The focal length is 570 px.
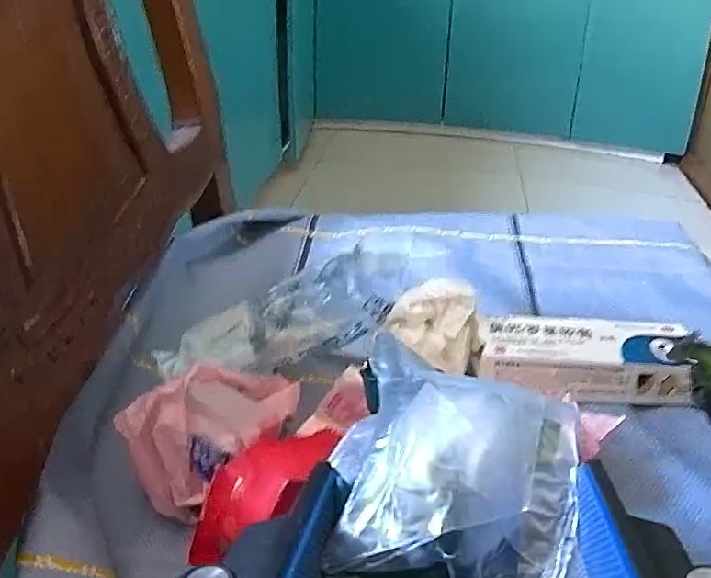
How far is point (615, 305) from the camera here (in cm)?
34.9

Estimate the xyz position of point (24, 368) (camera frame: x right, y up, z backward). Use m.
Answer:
(-0.134, -0.028, -0.196)

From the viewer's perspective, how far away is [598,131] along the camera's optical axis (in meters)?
1.697

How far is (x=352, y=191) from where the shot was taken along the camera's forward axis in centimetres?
148.5

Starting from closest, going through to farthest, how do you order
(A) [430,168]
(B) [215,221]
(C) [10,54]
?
(C) [10,54], (B) [215,221], (A) [430,168]

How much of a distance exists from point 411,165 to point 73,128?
1427 millimetres

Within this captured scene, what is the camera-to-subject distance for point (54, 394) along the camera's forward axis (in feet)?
0.696

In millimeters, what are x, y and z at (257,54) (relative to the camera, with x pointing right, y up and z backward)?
(-246, 549, -1243)

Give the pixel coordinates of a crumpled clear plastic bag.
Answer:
(456, 479)

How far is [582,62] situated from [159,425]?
174.4cm

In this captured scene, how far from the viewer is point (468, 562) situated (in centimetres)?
9.8

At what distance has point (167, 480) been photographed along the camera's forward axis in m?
0.224

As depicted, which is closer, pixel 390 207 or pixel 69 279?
pixel 69 279

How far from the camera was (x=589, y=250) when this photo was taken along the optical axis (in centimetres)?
40.9

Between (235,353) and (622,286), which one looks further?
(622,286)

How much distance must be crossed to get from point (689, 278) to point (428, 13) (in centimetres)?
147.5

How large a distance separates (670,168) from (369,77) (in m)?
1.053

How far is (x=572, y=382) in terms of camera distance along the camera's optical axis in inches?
10.56
